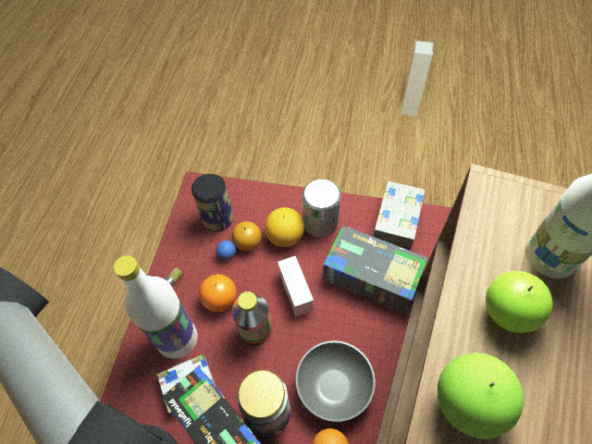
the jar located at (265, 402) or point (488, 124) nearer to camera
Tell me briefly. -> The jar located at (265, 402), I think.
Between the jar located at (265, 402) and the box located at (374, 268), how far is it (mm)? Tell me briefly. -> ~326 mm
In this photo, does point (297, 48) lie less than 1000 mm from the point the shot was taken from? Write 1 for yes and 0 for no. -> 0
Okay, point (254, 397) versus the box located at (374, 268): which one's closer to the camera? Tell me briefly. -> It looks like point (254, 397) is nearer.
